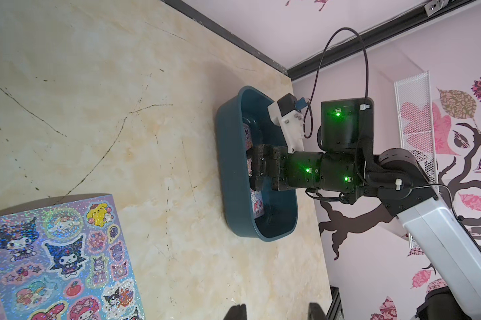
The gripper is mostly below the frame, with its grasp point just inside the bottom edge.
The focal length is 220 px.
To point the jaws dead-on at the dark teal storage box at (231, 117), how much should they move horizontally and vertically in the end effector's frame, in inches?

2.5 left, 1.1 up

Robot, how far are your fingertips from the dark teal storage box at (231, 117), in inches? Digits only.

11.7

